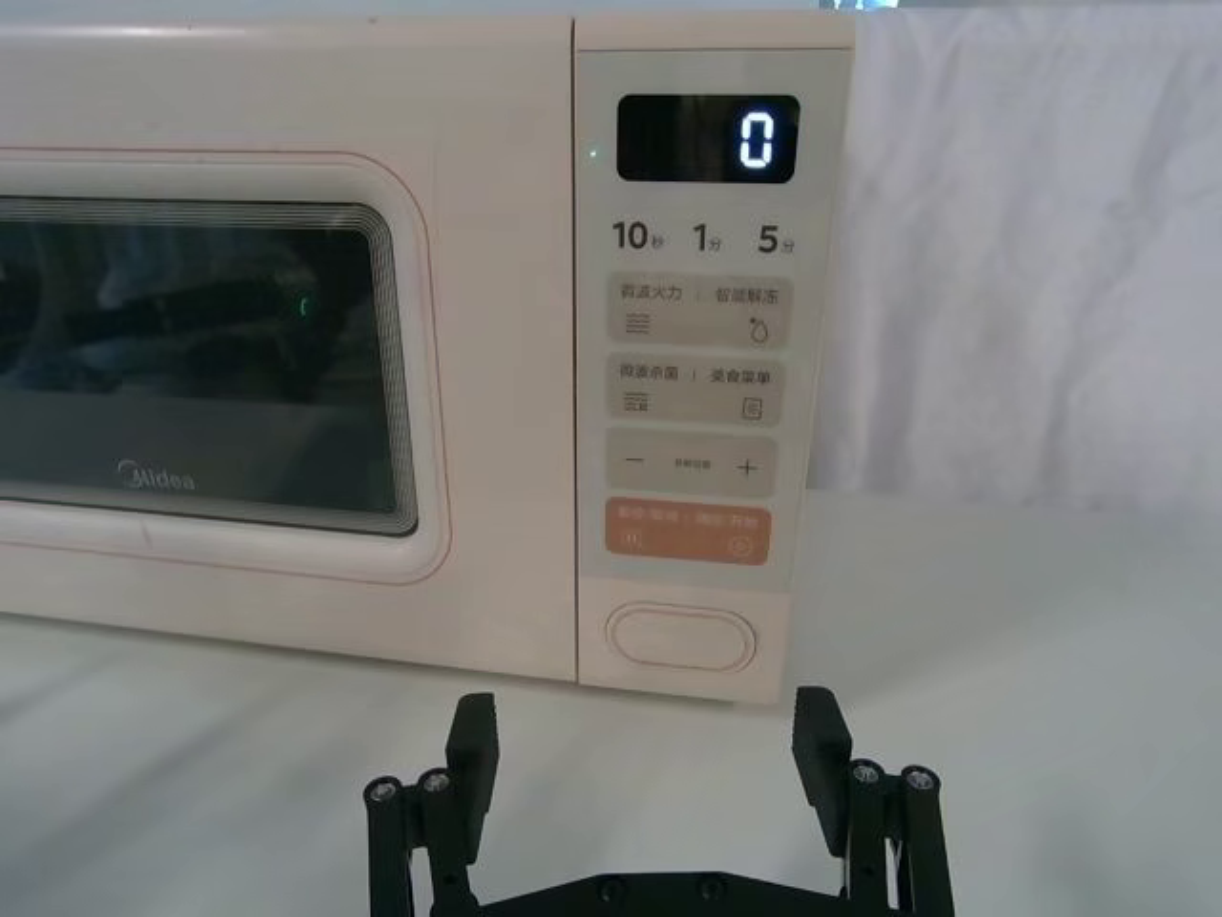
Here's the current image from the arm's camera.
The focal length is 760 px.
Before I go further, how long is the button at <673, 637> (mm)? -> About 58 millimeters
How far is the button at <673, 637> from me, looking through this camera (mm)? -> About 290 millimeters
